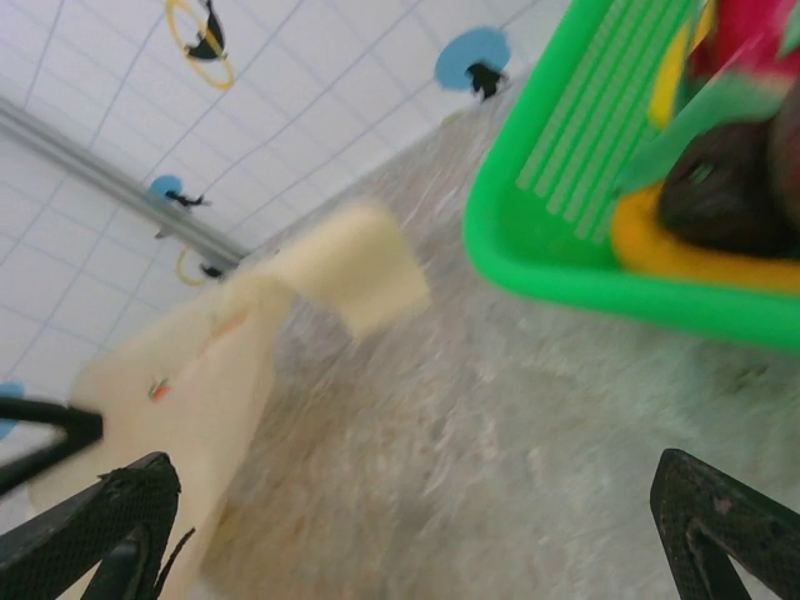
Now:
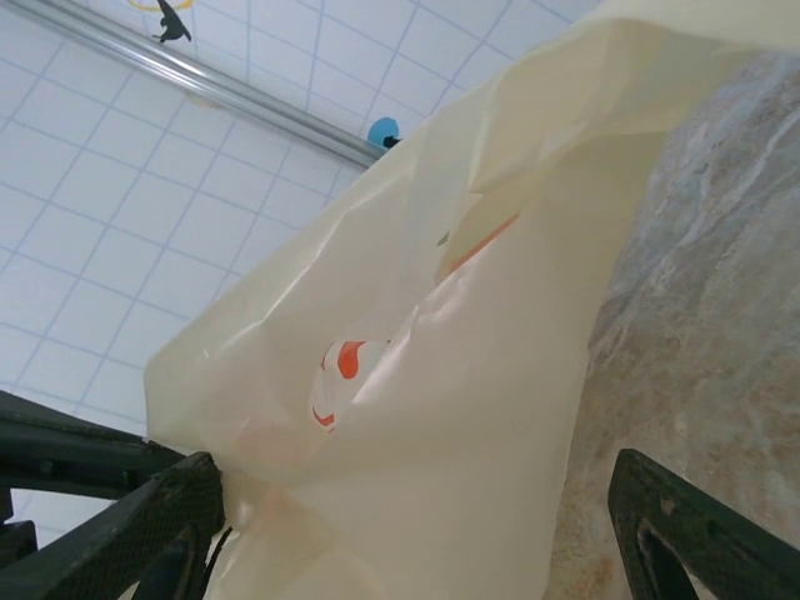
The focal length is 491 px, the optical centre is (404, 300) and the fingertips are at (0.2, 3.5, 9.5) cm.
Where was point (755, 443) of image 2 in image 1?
[376, 440]
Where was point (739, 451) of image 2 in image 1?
[369, 446]
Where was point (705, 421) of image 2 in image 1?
[359, 431]
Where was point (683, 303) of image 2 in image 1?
[361, 364]
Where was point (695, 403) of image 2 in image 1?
[357, 421]
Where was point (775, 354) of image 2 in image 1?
[391, 396]
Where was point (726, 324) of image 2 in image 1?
[376, 379]
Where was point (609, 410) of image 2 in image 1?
[316, 428]
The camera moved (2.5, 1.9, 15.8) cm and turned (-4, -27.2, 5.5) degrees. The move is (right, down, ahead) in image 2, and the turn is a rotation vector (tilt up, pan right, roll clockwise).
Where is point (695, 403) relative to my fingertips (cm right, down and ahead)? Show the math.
Match in image 1: (357, 421)
Lens distortion: too large to triangulate
Depth by eye ≈ 21.9 cm
Right of the camera = (x - centre x) · depth / focal length = (695 - 404) · 21.9 / 491 = 13.0 cm
Down from the camera = (y - centre y) · depth / focal length = (403 - 300) · 21.9 / 491 = 4.6 cm
Offset = (right, down, depth) - fingertips = (13.0, 4.6, 21.9) - (0.2, 3.5, 9.5) = (12.8, 1.1, 12.4) cm
Between the fingers? no
